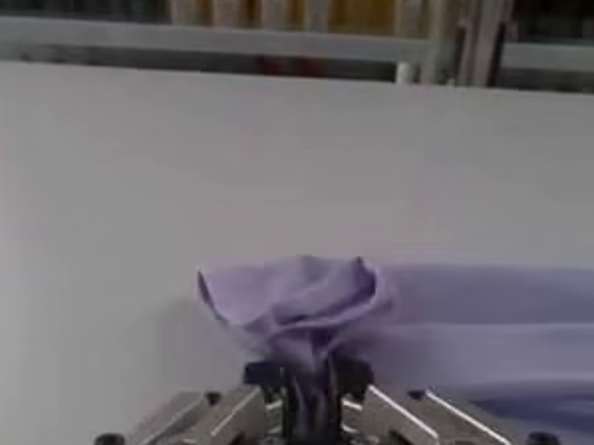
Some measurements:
- Tell me how far it is between the spot at pixel (54, 340) and the spot at pixel (571, 100). I need it in m. Answer in a sentence.
- A string stretched from the spot at pixel (54, 340) to the spot at pixel (571, 100) would measure 0.479 m.
- From this vantage point, how far off is the spot at pixel (126, 239), in m? Answer in a sentence.
- The camera is separated from the spot at pixel (126, 239) by 0.321 m.
- Estimate the distance from the camera to the spot at pixel (54, 340). I need it in m. Answer in a sentence.
- The spot at pixel (54, 340) appears at a camera distance of 0.251 m.
- Quick one: depth of the spot at pixel (418, 189), in m? Answer in a sentence.
- From the lens, the spot at pixel (418, 189) is about 0.395 m away.
- What is the distance between the camera and the spot at pixel (195, 30), in m? Answer in a sentence.
- Looking through the camera, the spot at pixel (195, 30) is about 1.036 m away.
- Does the spot at pixel (571, 100) fall at a range of less than 0.3 m from the camera? Answer yes or no.
- no
- Please report the distance between the lens and the spot at pixel (138, 177). I need it in m. Answer in a sentence.
- Looking through the camera, the spot at pixel (138, 177) is about 0.379 m away.
